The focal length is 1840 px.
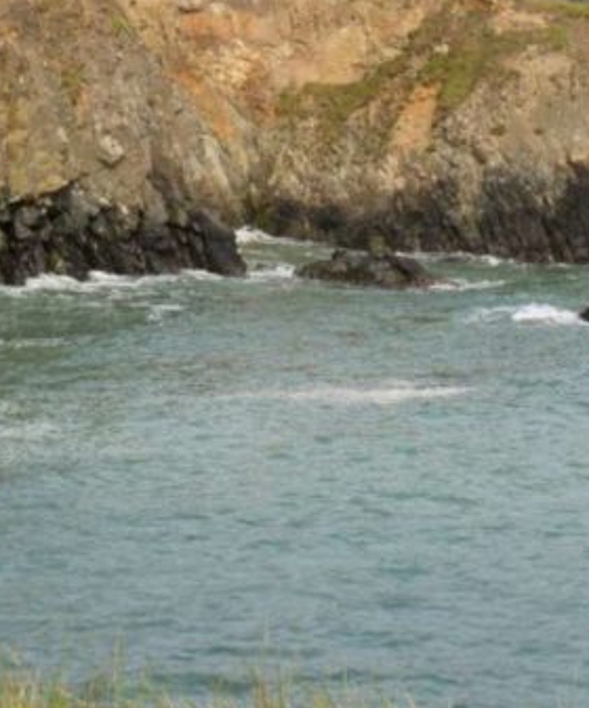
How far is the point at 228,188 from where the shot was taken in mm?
58620

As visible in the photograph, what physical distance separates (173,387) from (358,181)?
23611 millimetres

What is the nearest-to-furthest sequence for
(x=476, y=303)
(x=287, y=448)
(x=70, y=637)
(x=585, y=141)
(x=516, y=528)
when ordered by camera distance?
(x=70, y=637), (x=516, y=528), (x=287, y=448), (x=476, y=303), (x=585, y=141)

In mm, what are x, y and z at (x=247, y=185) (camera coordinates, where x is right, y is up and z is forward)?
(-1540, 5485, 60040)

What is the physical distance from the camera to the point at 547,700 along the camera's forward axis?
19197 millimetres

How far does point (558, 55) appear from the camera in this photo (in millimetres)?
59116

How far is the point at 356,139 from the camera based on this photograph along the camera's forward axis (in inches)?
2339

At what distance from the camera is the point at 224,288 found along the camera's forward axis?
4896cm

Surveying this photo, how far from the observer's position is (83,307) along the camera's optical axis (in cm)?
4516

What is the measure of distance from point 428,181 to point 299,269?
7895 mm

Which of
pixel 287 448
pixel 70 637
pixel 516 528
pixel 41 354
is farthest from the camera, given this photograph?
pixel 41 354

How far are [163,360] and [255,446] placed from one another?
8.18 meters

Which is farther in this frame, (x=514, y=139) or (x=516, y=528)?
(x=514, y=139)

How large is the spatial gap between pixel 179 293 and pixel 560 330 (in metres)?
10.4

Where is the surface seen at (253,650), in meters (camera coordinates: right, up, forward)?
(-0.46, -3.30, 20.50)

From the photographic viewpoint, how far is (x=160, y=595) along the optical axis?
74.4 ft

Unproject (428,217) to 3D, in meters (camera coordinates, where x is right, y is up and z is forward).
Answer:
(4.18, 4.28, 57.42)

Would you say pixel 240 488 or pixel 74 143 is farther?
pixel 74 143

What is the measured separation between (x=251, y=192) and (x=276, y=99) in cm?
388

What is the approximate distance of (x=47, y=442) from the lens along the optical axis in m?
31.0

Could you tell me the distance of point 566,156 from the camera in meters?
56.7

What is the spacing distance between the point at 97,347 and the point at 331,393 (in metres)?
6.42

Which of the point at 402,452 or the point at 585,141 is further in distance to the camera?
the point at 585,141
